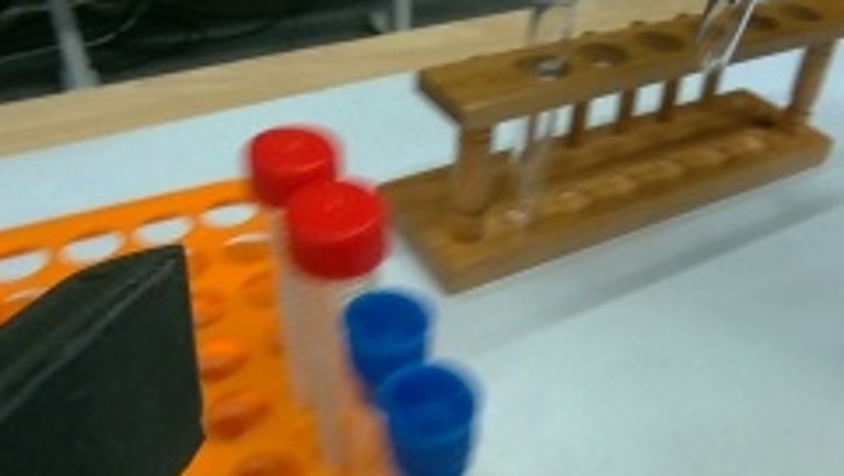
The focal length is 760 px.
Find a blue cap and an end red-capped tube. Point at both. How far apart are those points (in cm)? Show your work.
Blue cap: at (429, 397), depth ≈ 12.4 cm
End red-capped tube: at (334, 208), depth ≈ 14.8 cm
Gap in the image plane ≈ 3.8 cm
Depth gap = 14.8 - 12.4 = 2.4 cm
Distance = √(gap in the image plane² + depth gap²) = √(3.8² + 2.4²) = 4.5 cm
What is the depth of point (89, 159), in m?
0.371
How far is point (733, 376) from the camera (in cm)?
28.9
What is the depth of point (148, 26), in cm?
192.9
